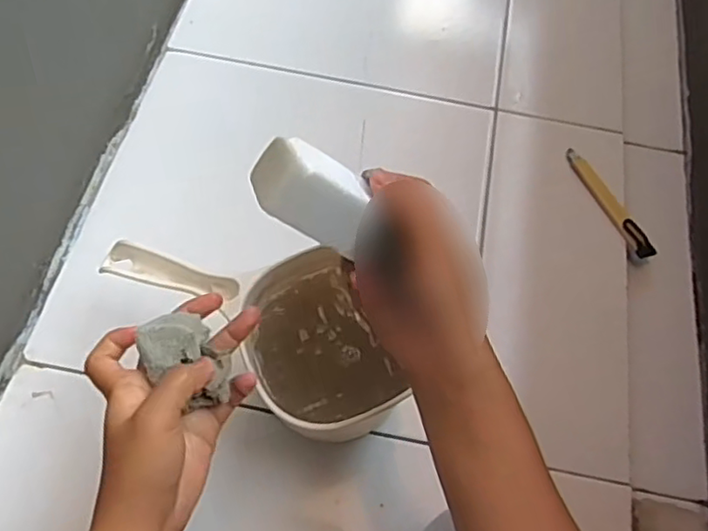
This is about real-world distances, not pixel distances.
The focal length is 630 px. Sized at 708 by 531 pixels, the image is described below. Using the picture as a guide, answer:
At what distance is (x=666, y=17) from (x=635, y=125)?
198mm

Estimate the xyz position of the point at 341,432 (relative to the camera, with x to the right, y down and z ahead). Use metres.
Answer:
(-0.011, 0.144, 0.543)

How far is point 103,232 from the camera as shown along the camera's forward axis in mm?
641

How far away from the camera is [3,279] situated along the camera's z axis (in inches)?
20.95

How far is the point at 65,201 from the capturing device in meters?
0.62

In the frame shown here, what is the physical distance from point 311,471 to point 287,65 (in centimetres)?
49.3

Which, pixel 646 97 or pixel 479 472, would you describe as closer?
pixel 479 472

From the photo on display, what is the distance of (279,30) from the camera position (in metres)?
0.81

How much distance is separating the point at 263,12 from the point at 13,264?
46.8cm

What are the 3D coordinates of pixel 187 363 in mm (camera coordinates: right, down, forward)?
(-96, 57, 366)

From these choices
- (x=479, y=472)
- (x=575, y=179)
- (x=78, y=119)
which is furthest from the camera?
(x=575, y=179)

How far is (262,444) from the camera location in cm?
53.7

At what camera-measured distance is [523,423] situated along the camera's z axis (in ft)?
1.14

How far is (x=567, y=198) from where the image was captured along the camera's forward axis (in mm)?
694

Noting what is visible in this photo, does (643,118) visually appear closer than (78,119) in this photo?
No

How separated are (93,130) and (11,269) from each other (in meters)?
0.18

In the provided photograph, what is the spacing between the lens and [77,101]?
622 mm

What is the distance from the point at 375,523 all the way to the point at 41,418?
0.30 m

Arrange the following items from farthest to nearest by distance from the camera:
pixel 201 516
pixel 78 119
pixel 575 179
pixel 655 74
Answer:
1. pixel 655 74
2. pixel 575 179
3. pixel 78 119
4. pixel 201 516

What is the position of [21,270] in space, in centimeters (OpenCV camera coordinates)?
(-29.4, 0.5, 55.9)

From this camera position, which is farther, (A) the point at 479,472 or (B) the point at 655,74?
(B) the point at 655,74

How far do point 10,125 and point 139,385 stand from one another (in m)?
0.30

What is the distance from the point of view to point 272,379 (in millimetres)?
511
